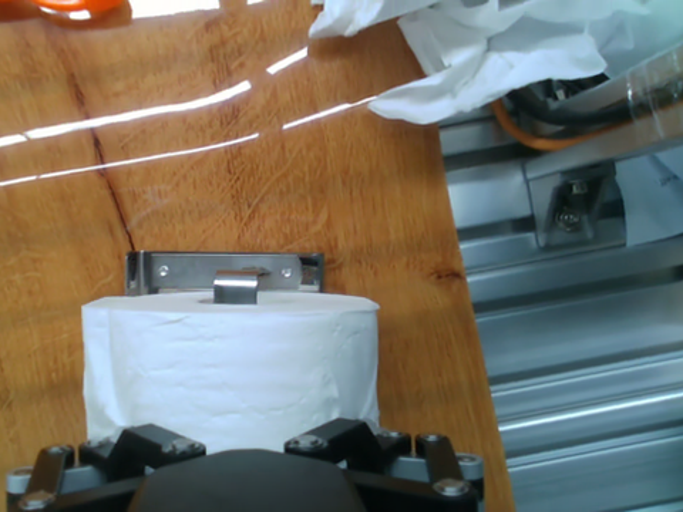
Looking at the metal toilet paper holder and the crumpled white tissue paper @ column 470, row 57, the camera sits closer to the metal toilet paper holder.
